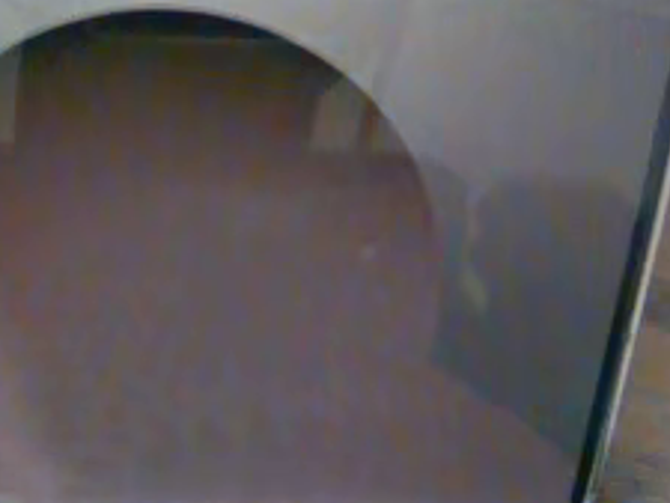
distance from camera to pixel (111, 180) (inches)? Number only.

3

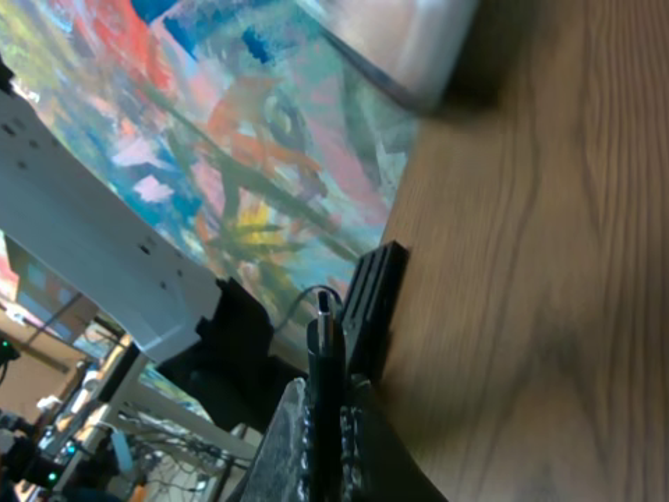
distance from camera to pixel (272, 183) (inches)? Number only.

43

